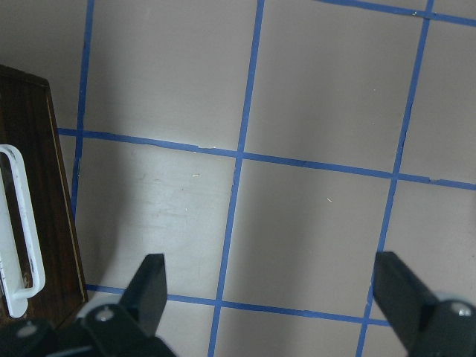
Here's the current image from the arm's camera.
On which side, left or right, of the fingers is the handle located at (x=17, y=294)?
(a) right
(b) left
(b)

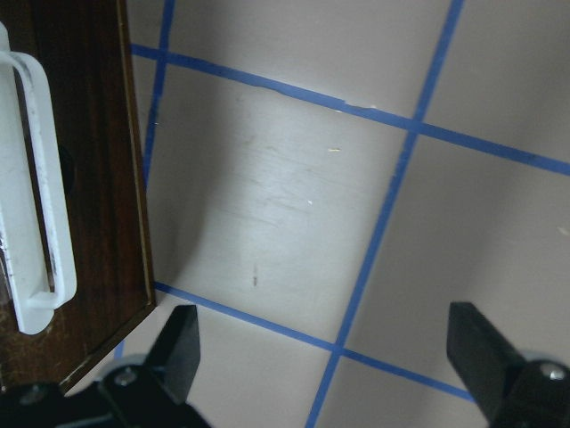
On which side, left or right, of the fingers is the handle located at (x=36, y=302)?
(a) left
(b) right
(a)

